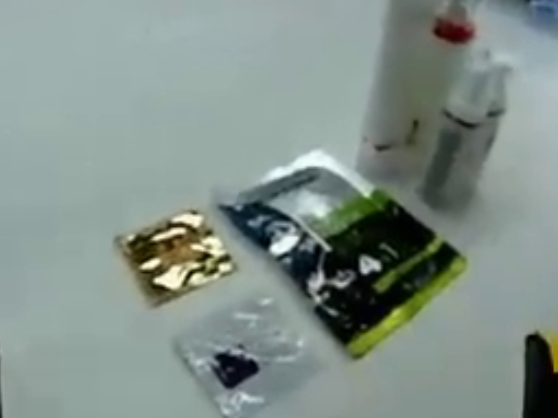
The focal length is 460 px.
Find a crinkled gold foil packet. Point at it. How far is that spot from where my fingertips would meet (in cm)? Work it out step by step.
Where the fingertips would meet: at (239, 324), depth ≈ 12.4 cm
Crinkled gold foil packet: at (176, 257), depth ≈ 29.9 cm
Forward = object depth − fingertip depth = 29.9 − 12.4 = 17.5 cm
Right of the fingertips ≈ -4.5 cm
Down from the fingertips ≈ 2.3 cm
Distance = √(forward² + right² + down²) = √(17.5² + (-4.5)² + 2.3²) = 18.2 cm
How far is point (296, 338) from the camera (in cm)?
25.3
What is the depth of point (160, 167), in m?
0.37
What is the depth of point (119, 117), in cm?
43.1
